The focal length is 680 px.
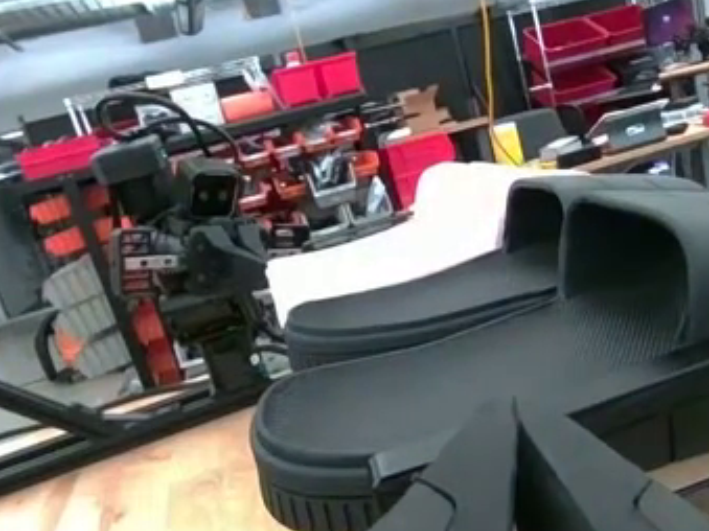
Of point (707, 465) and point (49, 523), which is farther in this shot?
point (49, 523)

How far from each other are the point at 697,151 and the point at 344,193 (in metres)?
1.582

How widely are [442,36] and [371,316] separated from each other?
498.9 cm

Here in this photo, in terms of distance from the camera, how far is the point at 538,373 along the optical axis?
179 mm

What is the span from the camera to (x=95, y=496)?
651 millimetres

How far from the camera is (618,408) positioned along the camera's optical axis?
0.499ft

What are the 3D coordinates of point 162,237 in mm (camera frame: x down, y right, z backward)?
(-23, -161, -603)

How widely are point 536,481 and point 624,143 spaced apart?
102.67 inches

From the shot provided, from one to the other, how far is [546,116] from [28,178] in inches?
83.87

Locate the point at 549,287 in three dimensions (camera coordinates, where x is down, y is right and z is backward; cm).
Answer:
(0.8, 7.5, -25.3)

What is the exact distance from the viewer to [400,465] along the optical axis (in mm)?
146

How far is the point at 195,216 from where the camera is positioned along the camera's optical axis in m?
0.624

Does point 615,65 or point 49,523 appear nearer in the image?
point 49,523

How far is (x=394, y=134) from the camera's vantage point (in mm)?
2639

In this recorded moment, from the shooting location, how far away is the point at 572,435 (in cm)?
8.3

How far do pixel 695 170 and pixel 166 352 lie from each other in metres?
2.293

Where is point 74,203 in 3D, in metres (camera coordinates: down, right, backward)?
(-0.209, -0.962, -2.506)

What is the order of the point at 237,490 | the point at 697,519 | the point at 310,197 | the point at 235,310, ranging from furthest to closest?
the point at 310,197 > the point at 235,310 > the point at 237,490 > the point at 697,519

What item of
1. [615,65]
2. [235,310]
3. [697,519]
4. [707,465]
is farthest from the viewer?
[615,65]

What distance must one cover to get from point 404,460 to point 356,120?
2.271m

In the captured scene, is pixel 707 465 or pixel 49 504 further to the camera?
pixel 49 504

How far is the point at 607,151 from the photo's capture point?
2448 mm

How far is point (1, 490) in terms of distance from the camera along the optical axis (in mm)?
720
